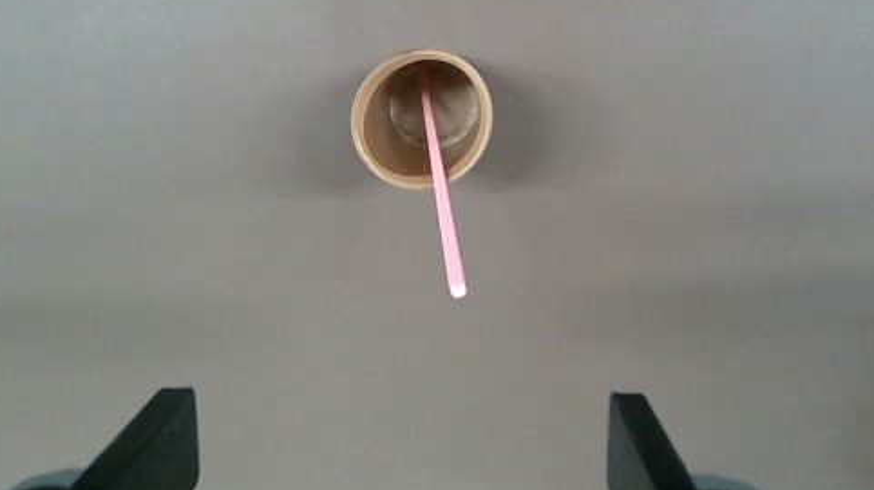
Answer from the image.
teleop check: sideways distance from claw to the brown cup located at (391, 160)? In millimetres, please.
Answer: left: 26
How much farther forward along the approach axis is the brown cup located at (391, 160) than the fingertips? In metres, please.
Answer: 0.277
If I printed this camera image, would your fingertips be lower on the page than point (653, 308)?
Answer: yes
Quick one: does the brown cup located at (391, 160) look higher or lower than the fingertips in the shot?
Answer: higher
